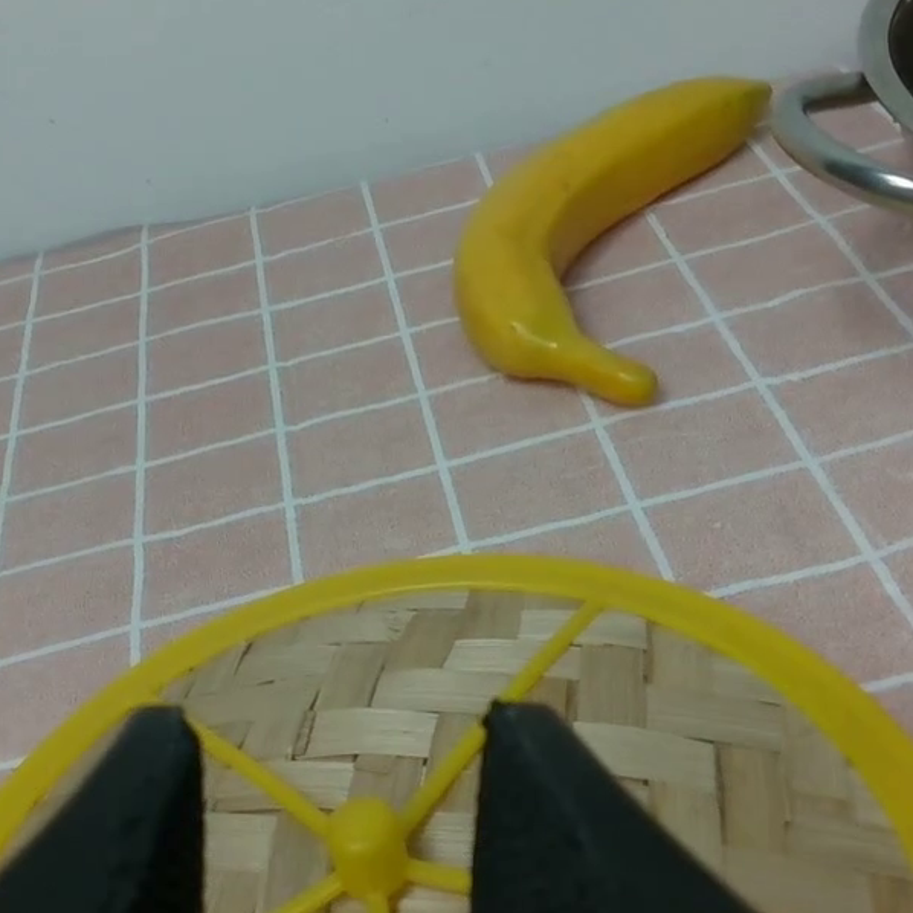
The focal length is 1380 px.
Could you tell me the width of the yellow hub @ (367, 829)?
~0.015m.
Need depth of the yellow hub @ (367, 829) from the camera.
~0.259m.
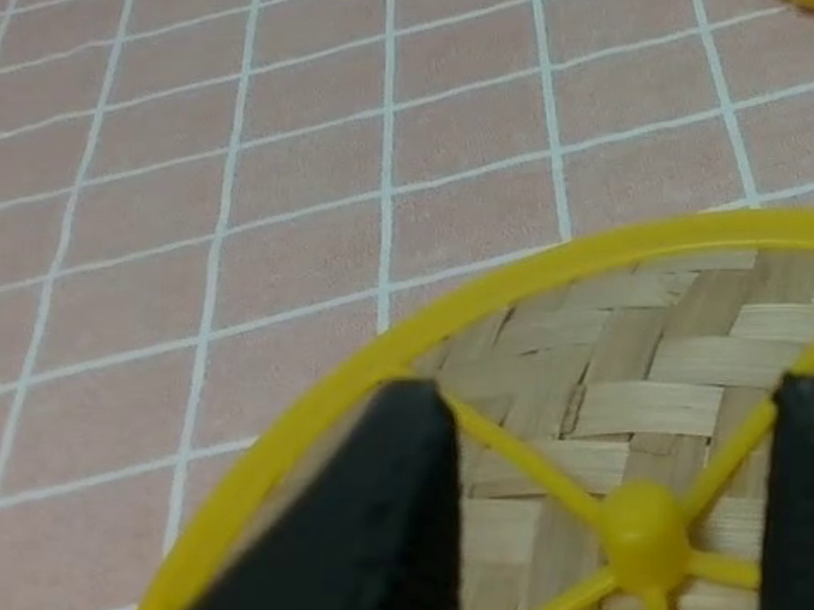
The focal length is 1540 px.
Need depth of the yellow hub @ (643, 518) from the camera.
~0.256m.
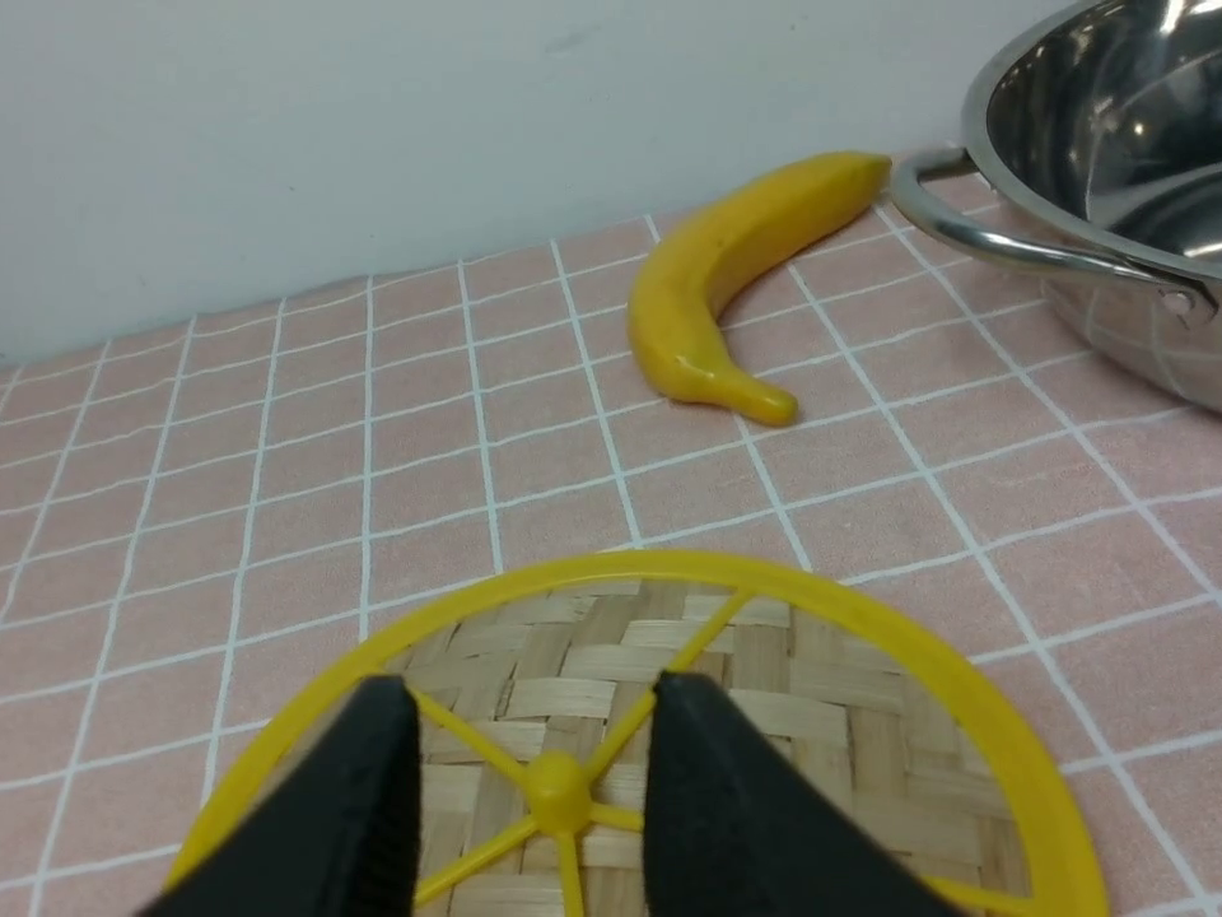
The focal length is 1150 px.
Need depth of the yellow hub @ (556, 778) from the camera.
~0.257m.
